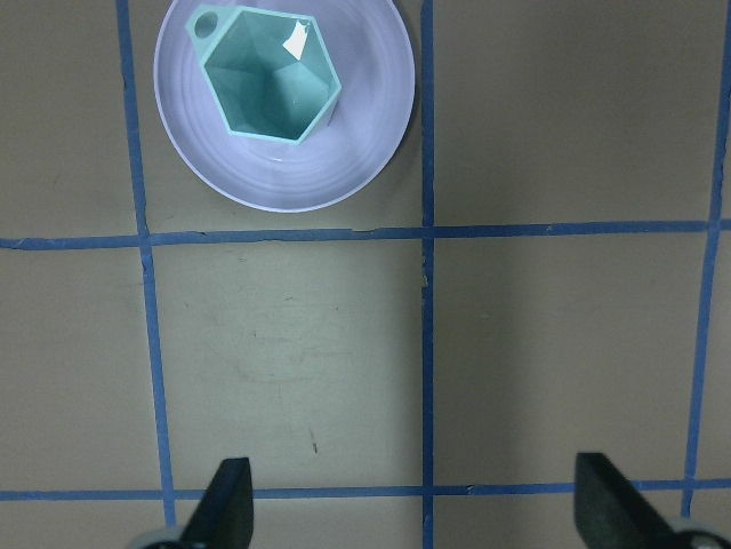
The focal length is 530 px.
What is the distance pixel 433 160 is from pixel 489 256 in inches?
3.73

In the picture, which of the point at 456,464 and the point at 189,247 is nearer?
the point at 189,247

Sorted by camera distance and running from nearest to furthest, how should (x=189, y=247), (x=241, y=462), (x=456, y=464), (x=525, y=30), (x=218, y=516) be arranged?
(x=218, y=516), (x=241, y=462), (x=525, y=30), (x=189, y=247), (x=456, y=464)

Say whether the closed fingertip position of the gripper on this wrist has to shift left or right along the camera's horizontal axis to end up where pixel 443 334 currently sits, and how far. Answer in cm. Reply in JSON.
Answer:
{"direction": "right", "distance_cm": 5.4}

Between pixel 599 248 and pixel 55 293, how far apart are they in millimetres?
474

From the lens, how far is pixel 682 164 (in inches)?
17.31

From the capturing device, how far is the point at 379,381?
476mm

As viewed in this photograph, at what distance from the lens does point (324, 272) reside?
1.507 feet

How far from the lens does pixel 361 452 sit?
48.8 cm

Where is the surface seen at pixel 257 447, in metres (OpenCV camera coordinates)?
(-0.102, 0.158, 0.488)

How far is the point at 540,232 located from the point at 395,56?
0.615ft

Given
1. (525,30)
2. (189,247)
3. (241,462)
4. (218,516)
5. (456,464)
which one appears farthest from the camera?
(456,464)

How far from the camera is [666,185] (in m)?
0.443

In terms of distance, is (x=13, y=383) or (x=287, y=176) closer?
(x=287, y=176)

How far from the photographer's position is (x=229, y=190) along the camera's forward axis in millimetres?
427

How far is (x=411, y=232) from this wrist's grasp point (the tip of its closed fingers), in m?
0.308

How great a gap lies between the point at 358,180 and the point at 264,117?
9.2 cm

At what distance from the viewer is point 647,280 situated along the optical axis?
457 mm

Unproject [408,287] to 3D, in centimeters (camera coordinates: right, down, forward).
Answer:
(3.5, 1.0, 46.1)

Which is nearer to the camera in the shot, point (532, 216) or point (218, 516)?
point (218, 516)

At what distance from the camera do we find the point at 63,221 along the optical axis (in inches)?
17.86

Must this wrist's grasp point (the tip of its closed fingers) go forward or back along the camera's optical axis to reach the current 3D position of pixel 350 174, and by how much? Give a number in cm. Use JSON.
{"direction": "forward", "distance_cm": 27.3}

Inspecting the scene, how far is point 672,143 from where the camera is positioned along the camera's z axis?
0.437 metres

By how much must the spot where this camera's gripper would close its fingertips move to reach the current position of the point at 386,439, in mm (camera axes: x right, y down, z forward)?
(4, 92, 326)

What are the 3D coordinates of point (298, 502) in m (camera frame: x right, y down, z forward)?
(-0.066, 0.212, 0.497)

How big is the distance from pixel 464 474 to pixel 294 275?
24.2 centimetres

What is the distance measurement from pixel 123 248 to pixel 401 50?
284mm
